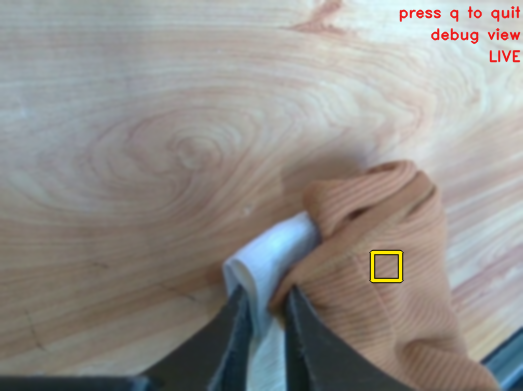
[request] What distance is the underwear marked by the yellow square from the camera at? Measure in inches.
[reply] 6 inches
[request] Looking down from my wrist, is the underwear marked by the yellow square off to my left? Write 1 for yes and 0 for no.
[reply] 0
